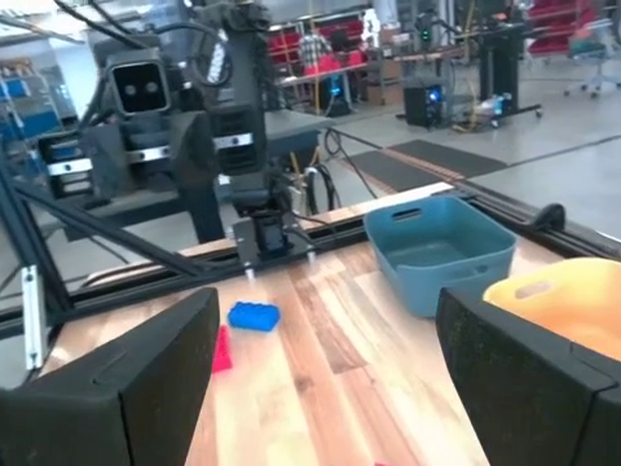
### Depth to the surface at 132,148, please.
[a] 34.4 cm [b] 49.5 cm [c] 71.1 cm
[a]

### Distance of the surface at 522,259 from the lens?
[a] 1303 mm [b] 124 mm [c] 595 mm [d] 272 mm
[c]

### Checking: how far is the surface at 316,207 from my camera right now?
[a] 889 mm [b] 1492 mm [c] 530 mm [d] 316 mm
[b]

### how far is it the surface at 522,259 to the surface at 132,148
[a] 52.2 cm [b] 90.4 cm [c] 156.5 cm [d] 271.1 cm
[a]

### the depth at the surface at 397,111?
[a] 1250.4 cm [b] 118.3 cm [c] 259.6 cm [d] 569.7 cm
[d]

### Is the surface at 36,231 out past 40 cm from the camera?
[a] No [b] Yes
[b]

